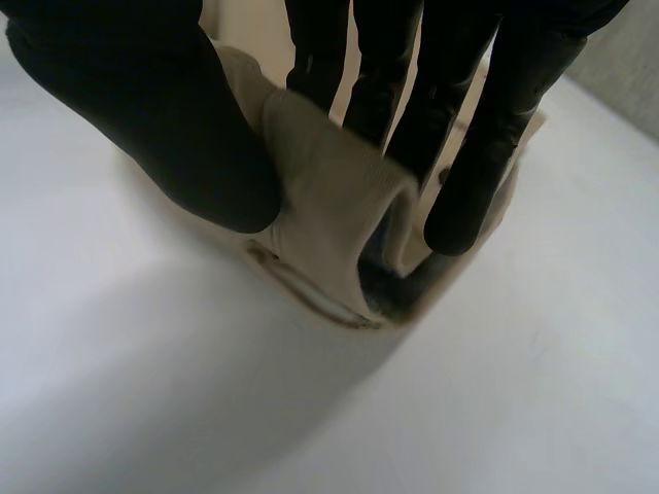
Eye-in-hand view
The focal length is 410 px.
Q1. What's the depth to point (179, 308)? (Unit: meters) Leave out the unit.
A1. 0.151

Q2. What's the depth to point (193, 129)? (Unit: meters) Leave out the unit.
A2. 0.067

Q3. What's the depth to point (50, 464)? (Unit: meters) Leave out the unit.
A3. 0.108

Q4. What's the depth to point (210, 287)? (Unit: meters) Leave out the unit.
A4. 0.161

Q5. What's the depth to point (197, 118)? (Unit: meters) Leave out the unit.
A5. 0.066

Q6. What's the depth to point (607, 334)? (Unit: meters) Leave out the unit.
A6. 0.236

